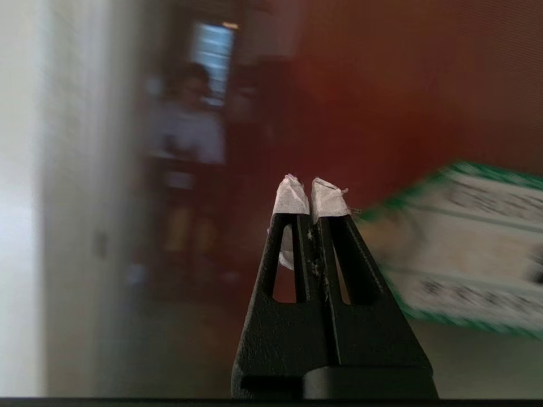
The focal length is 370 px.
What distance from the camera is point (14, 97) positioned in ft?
1.72

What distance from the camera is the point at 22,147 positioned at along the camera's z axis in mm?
545

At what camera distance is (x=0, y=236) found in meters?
0.59

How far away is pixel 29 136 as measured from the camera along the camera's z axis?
53.7cm

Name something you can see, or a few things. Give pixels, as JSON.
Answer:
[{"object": "green-edged label", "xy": [513, 255]}]

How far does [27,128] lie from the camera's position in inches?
21.02

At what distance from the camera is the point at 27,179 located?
55.8 cm
